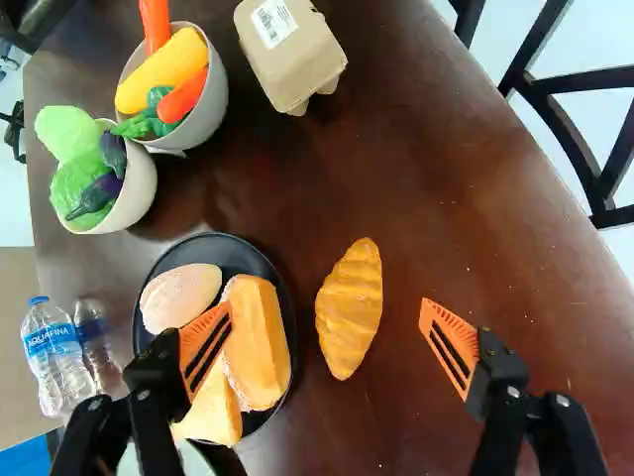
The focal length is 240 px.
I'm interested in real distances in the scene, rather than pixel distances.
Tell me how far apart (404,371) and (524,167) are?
0.768 ft

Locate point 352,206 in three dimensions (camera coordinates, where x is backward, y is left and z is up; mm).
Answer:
(-274, -30, 48)

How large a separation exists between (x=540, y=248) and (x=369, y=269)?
0.523ft

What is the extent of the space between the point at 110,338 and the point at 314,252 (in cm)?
37.2

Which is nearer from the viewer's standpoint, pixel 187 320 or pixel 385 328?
pixel 385 328

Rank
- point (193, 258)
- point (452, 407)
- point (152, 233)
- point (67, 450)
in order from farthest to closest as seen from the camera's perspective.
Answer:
point (152, 233)
point (193, 258)
point (452, 407)
point (67, 450)

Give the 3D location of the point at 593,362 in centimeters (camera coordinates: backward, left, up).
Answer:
(-19.5, -23.2, -9.9)

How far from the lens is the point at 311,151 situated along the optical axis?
29.6 cm

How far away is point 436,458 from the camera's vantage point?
224mm

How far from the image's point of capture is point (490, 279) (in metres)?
0.226

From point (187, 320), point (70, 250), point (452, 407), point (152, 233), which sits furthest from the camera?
point (70, 250)

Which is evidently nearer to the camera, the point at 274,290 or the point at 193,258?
the point at 274,290

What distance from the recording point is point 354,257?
23.7 cm

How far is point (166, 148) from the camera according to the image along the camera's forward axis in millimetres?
315

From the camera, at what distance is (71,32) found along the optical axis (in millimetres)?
508

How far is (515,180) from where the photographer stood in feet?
0.748

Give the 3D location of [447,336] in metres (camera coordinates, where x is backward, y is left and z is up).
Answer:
(-0.139, -0.072, -0.052)

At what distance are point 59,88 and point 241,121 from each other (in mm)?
522

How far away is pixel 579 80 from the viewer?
361 millimetres

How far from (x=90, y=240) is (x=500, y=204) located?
24.13 inches

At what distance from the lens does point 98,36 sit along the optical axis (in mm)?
467

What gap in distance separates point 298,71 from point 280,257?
205mm
